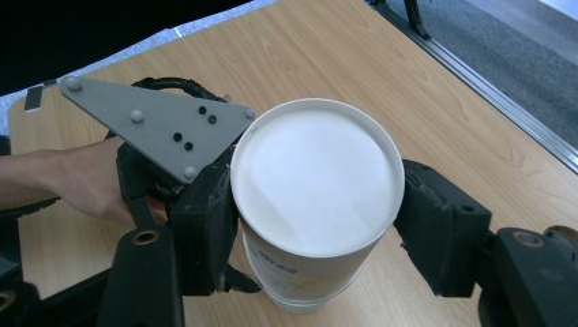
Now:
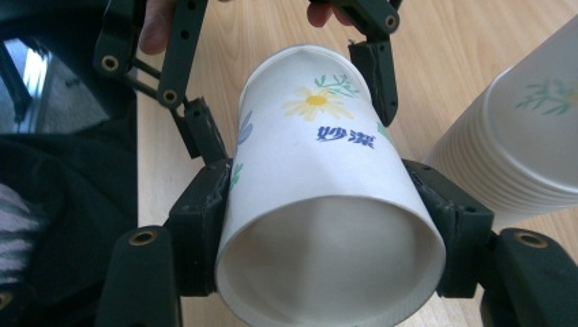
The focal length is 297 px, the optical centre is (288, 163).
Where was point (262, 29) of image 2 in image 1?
hidden
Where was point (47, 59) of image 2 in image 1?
out of view
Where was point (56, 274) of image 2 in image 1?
out of view
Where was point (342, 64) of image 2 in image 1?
hidden
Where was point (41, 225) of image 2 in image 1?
out of view
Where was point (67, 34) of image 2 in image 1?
out of view
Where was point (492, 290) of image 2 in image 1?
on the gripper
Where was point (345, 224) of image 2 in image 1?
out of view
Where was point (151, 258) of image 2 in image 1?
on the gripper
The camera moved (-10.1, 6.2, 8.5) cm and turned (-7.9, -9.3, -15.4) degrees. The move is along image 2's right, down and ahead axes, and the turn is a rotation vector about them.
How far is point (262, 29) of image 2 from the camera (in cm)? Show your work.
Same point in image 1: hidden, so can't triangulate
Estimated depth ≈ 30.8 cm
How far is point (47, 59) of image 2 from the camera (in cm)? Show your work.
Same point in image 1: out of view, so can't triangulate
Estimated depth ≈ 120.8 cm
